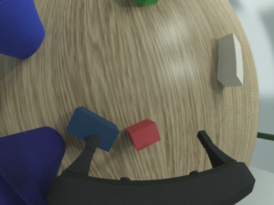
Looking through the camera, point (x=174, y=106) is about 16.9 centimeters away.
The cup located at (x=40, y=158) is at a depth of 5.4 centimeters.
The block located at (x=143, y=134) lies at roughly 12.5 centimeters from the camera.
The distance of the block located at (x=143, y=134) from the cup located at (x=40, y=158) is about 10.9 centimeters.
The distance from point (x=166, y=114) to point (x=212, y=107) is 12.6 centimeters.
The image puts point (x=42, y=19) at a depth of 9.6 centimeters.
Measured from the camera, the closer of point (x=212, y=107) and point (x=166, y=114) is point (x=166, y=114).
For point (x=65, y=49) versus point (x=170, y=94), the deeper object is point (x=170, y=94).
